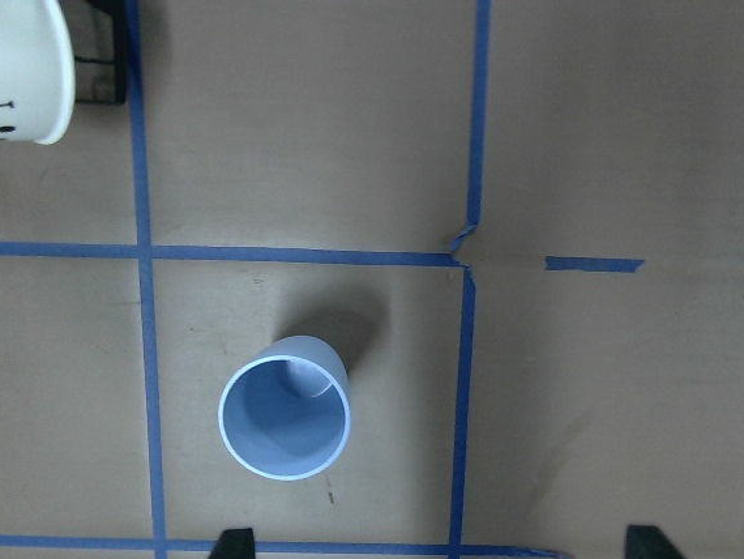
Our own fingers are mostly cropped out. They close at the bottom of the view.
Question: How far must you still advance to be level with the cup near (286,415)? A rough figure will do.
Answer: 27cm.

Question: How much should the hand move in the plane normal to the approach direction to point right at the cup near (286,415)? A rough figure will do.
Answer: 9cm left and 4cm down.

